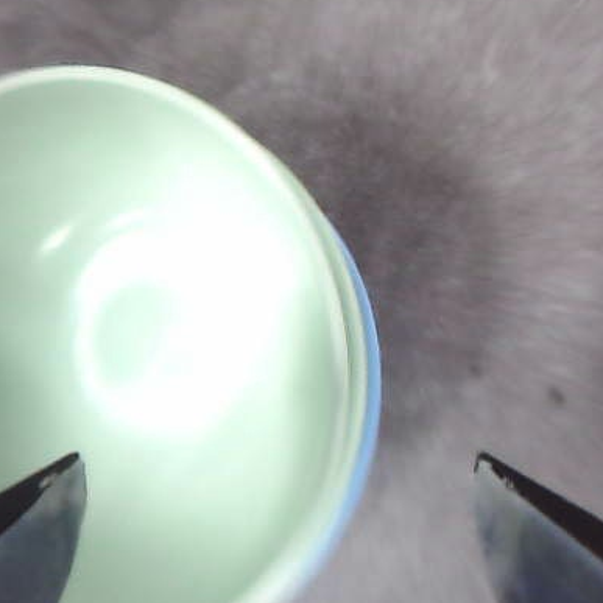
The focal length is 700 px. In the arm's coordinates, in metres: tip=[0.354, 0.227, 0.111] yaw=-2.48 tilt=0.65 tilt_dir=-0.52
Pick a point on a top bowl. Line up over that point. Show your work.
Top bowl: at (75, 264)
Spot straight below the gripper: (325, 477)
Offset right in the picture ≈ -0.086 m
Offset up in the picture ≈ 0.068 m
Picture right, in the arm's axes = (cos(yaw), sin(yaw)) = (cos(-2.48), sin(-2.48)) = (-0.789, -0.614)
Picture up, in the arm's axes = (-sin(yaw), cos(yaw)) = (0.614, -0.789)
Move = offset right × picture right + offset up × picture up = -0.086 × (-0.789, -0.614) + 0.068 × (0.614, -0.789) = (0.110, -0.001) m
New position = tip + move = (0.354, 0.227) + (0.110, -0.001) = (0.464, 0.226) m
Length of the move = √(0.110² + (-0.001)²) = 0.110 m
Lined up already (within 0.02 m)? 0.110 ≥ 0.02, so no
